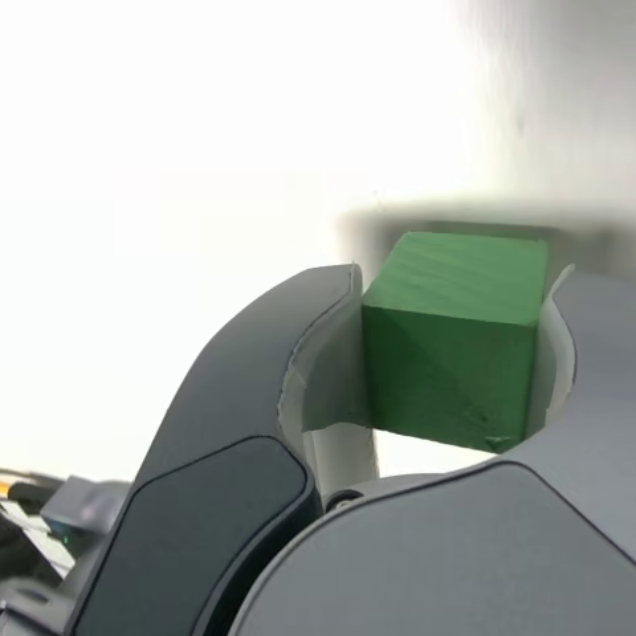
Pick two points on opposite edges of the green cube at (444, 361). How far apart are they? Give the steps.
True size ≈ 5.2 cm
Endpoints: (433, 439), (462, 235)
Size in the image = √((462 - 433)² + (439 - 235)²) = 206 px
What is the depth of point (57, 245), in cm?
20.9
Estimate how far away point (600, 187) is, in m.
0.133
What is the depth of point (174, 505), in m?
0.067
